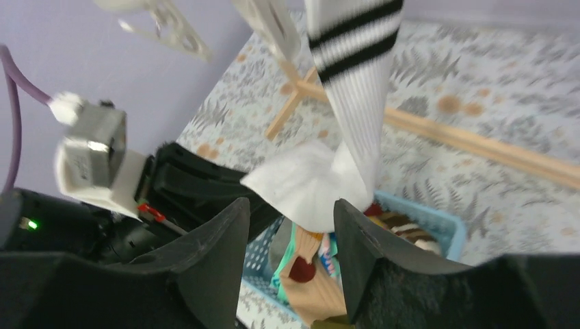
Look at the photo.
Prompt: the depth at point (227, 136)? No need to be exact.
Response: Roughly 74 cm.

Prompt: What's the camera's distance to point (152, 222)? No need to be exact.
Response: Roughly 21 cm.

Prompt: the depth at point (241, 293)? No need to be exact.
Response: Roughly 55 cm.

